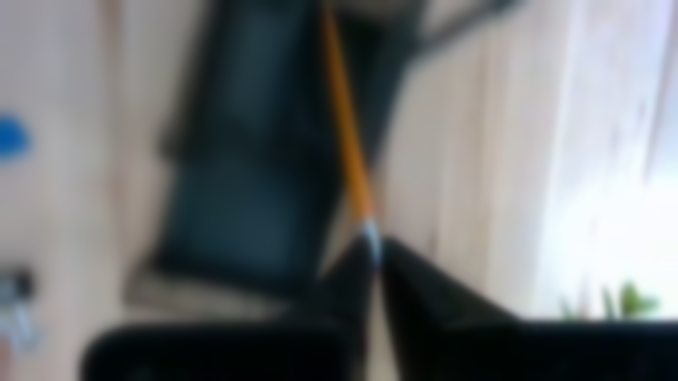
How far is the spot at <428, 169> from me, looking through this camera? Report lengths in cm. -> 25.6
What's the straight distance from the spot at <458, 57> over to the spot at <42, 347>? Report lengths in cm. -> 35.2
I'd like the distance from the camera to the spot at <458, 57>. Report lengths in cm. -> 24.9
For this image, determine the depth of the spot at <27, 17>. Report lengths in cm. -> 20.3
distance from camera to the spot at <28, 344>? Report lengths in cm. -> 22.7
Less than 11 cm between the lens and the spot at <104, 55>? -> No.
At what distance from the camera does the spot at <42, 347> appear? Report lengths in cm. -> 22.9
